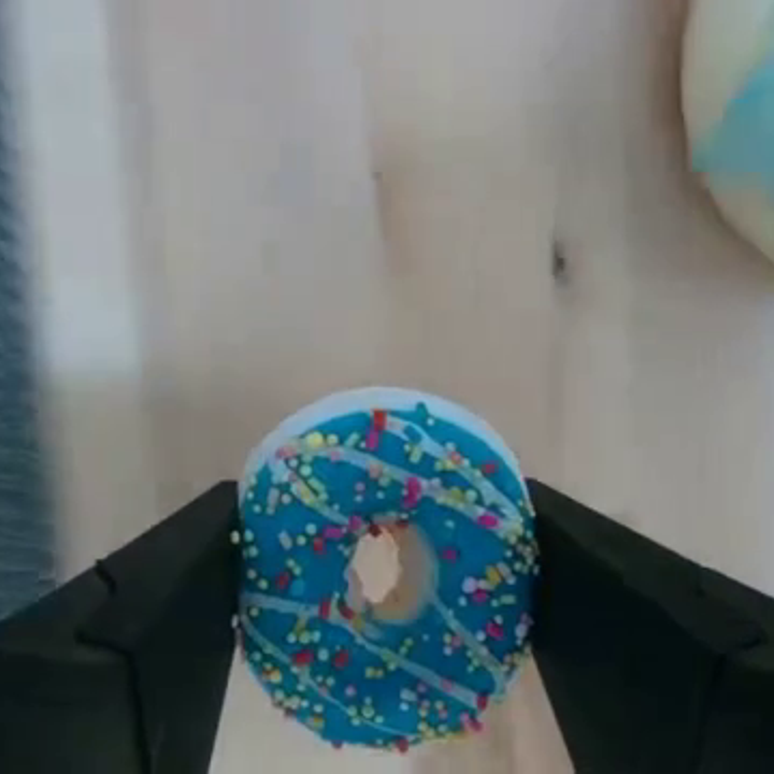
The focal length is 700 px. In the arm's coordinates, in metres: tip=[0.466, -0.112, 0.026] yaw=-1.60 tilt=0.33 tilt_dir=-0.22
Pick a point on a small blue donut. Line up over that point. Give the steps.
Small blue donut: at (383, 465)
Where the gripper would land: (383, 515)
Gap right in the picture ≈ -0.003 m
Gap up in the picture ≈ 0.011 m
Picture right, in the arm's axes = (cos(yaw), sin(yaw)) = (cos(-1.60), sin(-1.60)) = (-0.029, -1.000)
Picture up, in the arm's axes = (-sin(yaw), cos(yaw)) = (1.000, -0.029)
Move = gap right × picture right + gap up × picture up = -0.003 × (-0.029, -1.000) + 0.011 × (1.000, -0.029) = (0.011, 0.003) m
Goal = tip + move = (0.466, -0.112) + (0.011, 0.003) = (0.477, -0.109) m
Distance to move = √(0.011² + 0.003²) = 0.011 m
Lined up before moving (within 0.02 m)? 0.011 < 0.02, so yes
